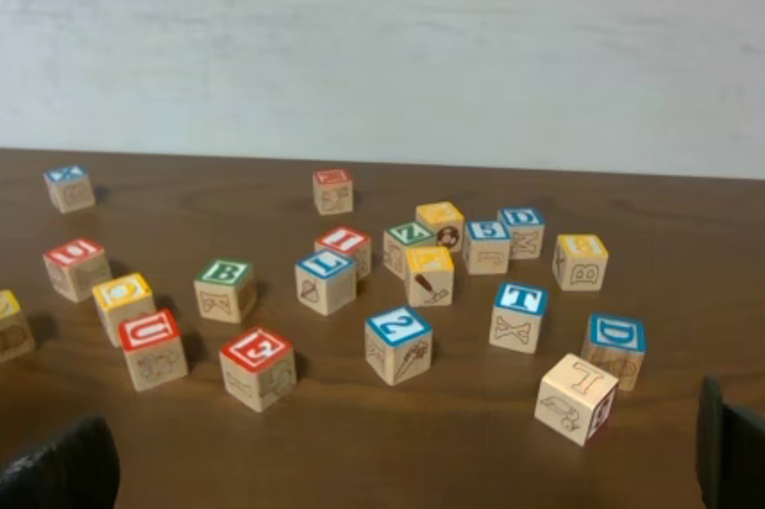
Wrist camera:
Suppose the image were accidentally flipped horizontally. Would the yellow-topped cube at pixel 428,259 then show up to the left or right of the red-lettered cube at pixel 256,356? Left
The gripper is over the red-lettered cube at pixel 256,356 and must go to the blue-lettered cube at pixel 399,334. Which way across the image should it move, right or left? Right
